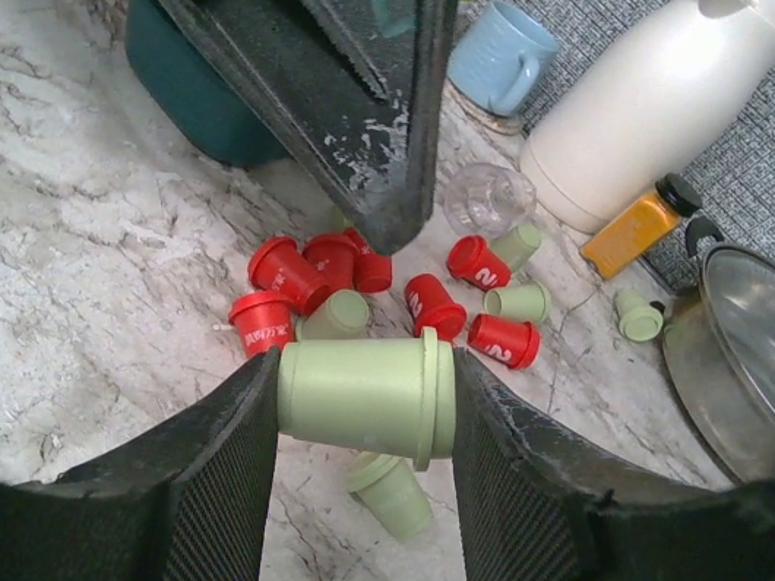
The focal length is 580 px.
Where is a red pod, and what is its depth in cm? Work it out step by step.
Position in the image: (509, 341)
Edge pixels: (494, 359), (512, 323)
Size in the image = √((512 - 494)² + (359 - 323)²) = 40 px
Actual size ≈ 2.9 cm
Depth = focal length × actual size / size in the image = 580 × 2.9 / 40 = 42.0 cm
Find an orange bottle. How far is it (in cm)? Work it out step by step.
Position in the image: (658, 210)
Edge pixels: (627, 208), (655, 243)
Size in the image = √((655 - 627)² + (243 - 208)²) = 45 px
Actual size ≈ 4.0 cm
Depth = focal length × actual size / size in the image = 580 × 4.0 / 45 = 51.6 cm
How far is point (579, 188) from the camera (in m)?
0.559
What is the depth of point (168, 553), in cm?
6.5
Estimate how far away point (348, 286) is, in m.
0.359
